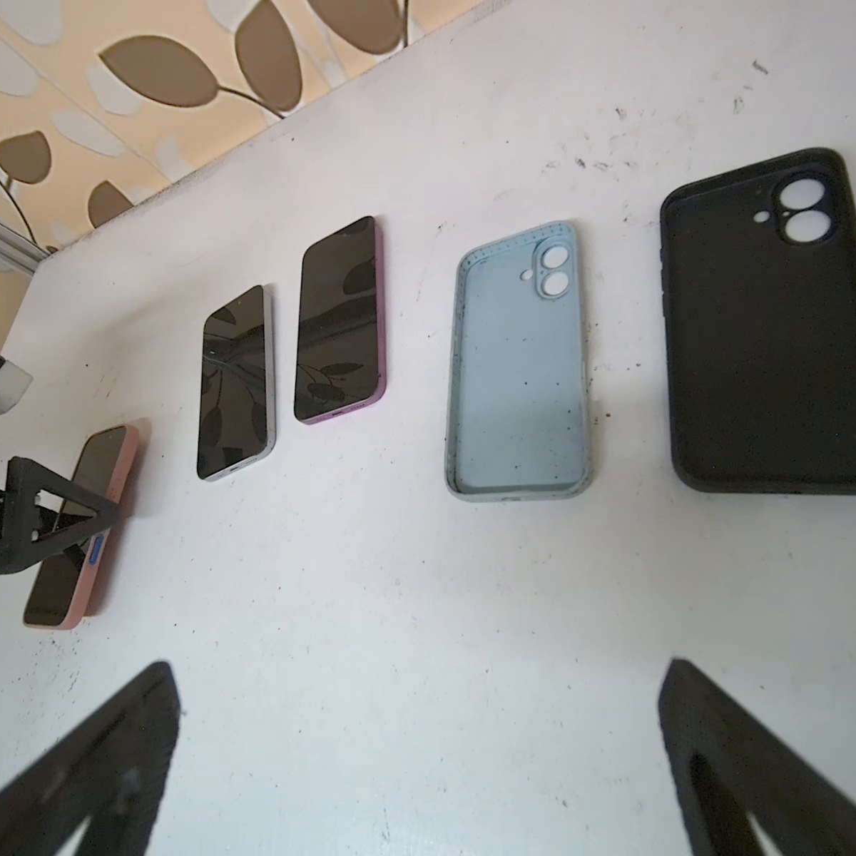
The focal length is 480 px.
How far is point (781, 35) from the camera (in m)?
0.26
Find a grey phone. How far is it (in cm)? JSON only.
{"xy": [235, 382], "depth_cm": 37.3}
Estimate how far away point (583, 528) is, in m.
0.22
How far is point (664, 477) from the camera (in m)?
0.21
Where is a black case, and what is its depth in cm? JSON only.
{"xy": [780, 327], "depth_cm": 20.7}
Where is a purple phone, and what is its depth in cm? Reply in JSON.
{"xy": [342, 318], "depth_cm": 33.9}
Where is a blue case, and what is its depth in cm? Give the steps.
Pixel: (521, 378)
Edge pixels: (507, 237), (519, 499)
Span in pixels = √((519 − 507)² + (499 − 237)²) = 262 px
Actual span ≈ 15.3 cm
Depth = focal length × actual span ÷ span in pixels = 480 × 15.3 ÷ 262 = 28.0 cm
